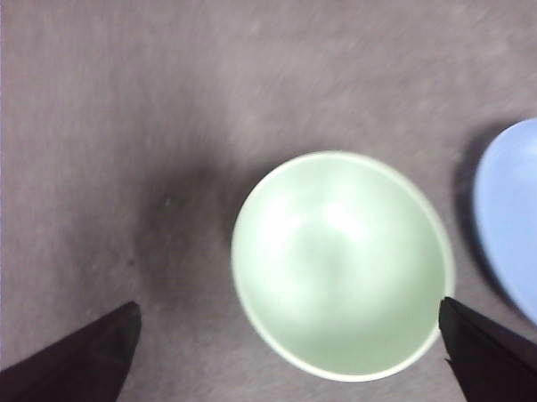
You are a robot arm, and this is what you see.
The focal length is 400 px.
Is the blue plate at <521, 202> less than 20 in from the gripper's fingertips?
Yep
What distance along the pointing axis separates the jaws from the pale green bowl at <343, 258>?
Around 16.3 cm
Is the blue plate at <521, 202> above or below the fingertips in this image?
Above
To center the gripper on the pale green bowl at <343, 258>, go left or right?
Right
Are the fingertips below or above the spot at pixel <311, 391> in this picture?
Above
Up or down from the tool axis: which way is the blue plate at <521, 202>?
Down
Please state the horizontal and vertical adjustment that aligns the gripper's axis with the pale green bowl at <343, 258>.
3.7 cm to the right, 6.4 cm down
